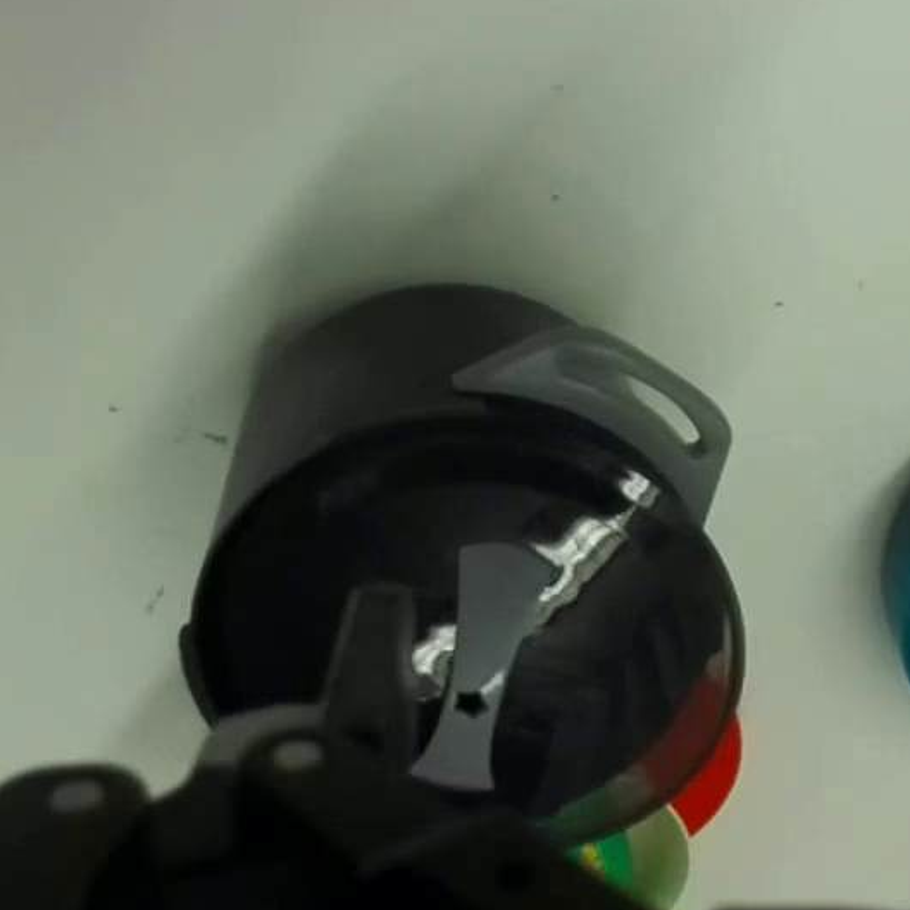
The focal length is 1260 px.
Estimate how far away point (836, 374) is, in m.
0.340
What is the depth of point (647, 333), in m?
0.332
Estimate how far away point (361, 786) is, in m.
0.112
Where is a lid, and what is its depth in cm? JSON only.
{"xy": [498, 511], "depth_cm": 25.7}
